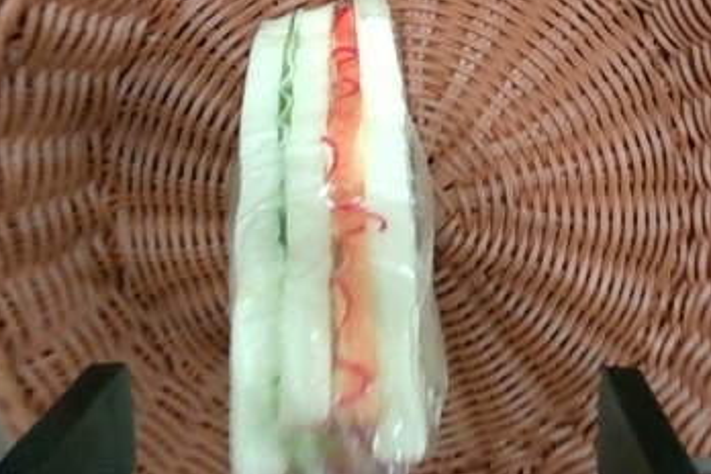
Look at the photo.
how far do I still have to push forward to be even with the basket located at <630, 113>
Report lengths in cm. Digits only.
13.4
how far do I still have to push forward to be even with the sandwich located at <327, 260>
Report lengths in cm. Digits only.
4.3
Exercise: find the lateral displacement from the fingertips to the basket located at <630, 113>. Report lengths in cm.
right by 8.6
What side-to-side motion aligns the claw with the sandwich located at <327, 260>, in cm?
left by 1.4
